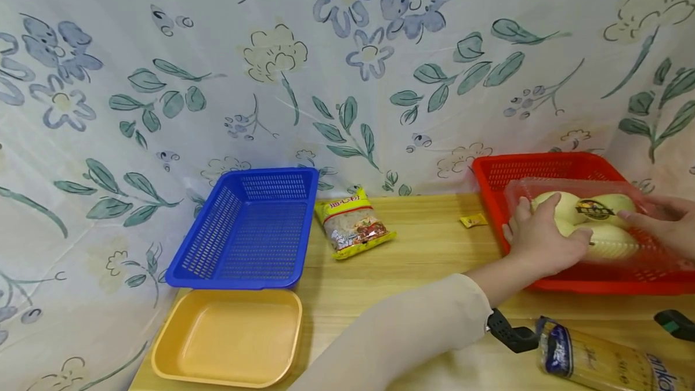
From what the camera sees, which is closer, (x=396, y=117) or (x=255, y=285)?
(x=255, y=285)

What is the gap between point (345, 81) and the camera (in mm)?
500

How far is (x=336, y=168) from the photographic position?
2.232 feet

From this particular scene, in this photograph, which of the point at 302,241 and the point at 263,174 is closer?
the point at 302,241

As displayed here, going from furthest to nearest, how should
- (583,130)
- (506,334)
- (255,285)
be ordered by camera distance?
1. (583,130)
2. (255,285)
3. (506,334)

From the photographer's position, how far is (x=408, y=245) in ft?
2.02

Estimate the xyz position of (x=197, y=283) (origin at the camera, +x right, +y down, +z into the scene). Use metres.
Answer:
(-0.281, 0.183, 0.503)

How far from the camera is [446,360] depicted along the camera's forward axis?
0.47 metres

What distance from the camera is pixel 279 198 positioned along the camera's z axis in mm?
754

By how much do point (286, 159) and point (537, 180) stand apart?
0.53 m

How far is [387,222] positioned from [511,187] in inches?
10.42

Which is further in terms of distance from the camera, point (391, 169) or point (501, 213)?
point (391, 169)

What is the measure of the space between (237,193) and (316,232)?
10.12 inches

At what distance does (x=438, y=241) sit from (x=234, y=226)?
1.647ft

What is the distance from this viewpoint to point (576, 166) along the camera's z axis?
63.7 cm

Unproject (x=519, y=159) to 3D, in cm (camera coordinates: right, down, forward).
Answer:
(39.4, -9.2, 64.4)

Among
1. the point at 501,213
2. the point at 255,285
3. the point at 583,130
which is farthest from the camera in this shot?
the point at 583,130

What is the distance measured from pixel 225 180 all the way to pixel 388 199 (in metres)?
0.43

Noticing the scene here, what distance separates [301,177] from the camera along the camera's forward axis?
2.313 feet

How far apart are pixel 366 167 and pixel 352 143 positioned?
83 mm

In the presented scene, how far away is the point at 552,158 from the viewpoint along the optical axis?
2.097ft

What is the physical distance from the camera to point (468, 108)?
54.3cm

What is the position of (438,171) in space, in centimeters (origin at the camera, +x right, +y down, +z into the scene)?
(21.6, -6.5, 65.7)
